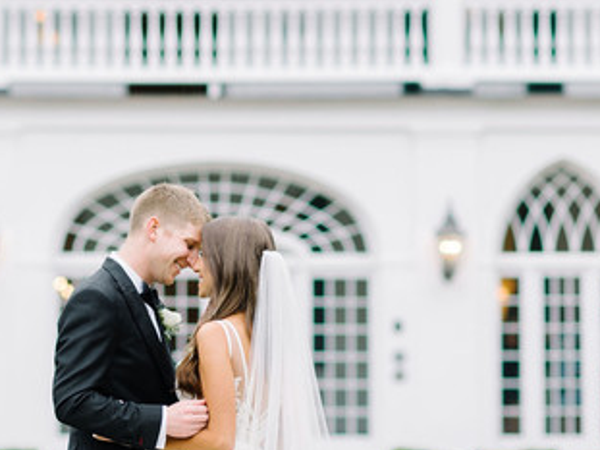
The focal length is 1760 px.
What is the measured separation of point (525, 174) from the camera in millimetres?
19778

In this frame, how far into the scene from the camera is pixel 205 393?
6.62 m

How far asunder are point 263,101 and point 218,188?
1145 mm

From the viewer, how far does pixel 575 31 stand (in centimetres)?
1993

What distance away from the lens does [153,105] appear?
19527mm

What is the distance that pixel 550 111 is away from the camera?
19.8 m

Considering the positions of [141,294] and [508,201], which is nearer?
[141,294]

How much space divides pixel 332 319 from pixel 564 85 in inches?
153

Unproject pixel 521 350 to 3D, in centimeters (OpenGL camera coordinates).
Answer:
(246, -140, -1980)

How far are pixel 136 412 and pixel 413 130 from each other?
13.5 meters

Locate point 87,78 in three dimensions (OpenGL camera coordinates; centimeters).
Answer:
(-236, 163, -1943)

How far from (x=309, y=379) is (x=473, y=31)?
13.2 metres

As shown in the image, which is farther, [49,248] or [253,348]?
[49,248]

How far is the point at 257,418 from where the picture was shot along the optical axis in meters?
6.91

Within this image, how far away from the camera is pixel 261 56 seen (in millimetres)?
19723

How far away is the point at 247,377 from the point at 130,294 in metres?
0.60

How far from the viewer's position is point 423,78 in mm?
19578

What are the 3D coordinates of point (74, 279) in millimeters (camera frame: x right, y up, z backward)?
(-2552, -613, -19793)

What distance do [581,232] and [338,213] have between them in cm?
274

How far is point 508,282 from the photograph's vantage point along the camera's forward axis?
1997 centimetres

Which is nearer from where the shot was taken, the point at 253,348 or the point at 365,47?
the point at 253,348
